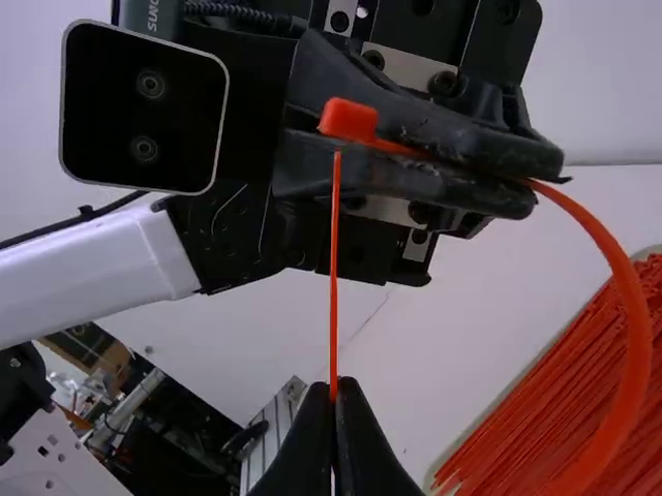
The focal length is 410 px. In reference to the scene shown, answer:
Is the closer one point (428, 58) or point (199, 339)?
point (428, 58)

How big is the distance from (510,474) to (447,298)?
327 mm

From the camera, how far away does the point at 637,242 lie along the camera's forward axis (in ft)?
1.509

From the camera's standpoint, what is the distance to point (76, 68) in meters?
0.103

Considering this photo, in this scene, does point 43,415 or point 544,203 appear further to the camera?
point 544,203

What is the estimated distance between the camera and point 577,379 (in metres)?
0.393

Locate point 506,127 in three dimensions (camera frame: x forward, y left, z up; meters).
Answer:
(0.093, -0.040, 0.029)

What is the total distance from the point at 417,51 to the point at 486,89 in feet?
0.094

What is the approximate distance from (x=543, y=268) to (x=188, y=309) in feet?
2.041

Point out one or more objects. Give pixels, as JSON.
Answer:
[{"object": "red plastic cable tie", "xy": [333, 269]}]

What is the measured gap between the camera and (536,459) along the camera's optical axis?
1.217 feet

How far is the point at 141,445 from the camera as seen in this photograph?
193.0 centimetres

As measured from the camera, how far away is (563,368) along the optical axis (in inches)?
16.28

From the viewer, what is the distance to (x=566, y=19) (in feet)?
1.570

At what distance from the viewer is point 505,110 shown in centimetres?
10.3

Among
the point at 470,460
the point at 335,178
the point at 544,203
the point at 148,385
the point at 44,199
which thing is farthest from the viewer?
the point at 148,385

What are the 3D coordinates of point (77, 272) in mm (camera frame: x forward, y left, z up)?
(226, 143, -11)

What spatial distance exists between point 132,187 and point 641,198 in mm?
588
